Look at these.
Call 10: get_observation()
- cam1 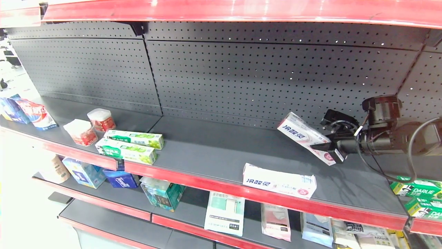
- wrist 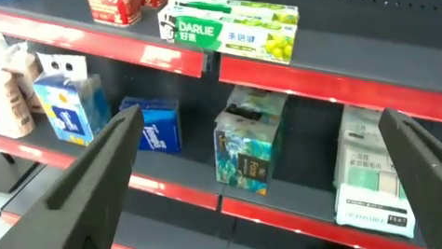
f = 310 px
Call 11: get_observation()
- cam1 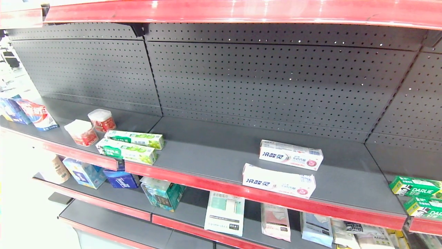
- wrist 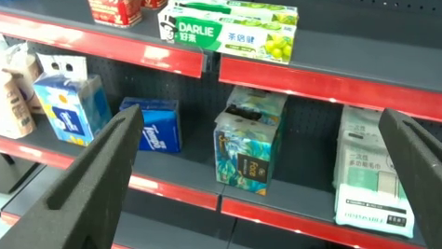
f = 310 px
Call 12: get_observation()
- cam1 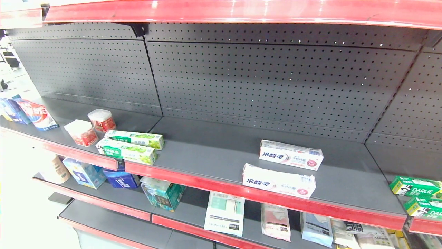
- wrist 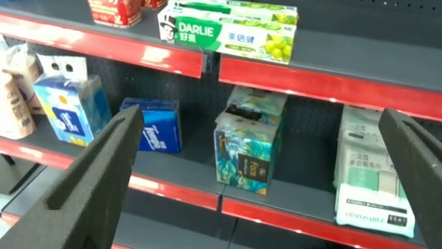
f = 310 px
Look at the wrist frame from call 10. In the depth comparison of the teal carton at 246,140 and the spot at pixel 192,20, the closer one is the spot at pixel 192,20.
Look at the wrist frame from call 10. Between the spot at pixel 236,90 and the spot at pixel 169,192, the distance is 317 millimetres.
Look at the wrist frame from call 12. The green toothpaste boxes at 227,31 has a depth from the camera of 482 millimetres.
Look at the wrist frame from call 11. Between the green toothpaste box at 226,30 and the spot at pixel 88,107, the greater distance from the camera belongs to the spot at pixel 88,107.
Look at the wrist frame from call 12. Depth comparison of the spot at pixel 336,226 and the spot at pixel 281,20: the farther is the spot at pixel 336,226.
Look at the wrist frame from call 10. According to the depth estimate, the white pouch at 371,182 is 703 millimetres from the camera.
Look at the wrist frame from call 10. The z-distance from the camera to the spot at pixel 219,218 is 1120 millimetres.
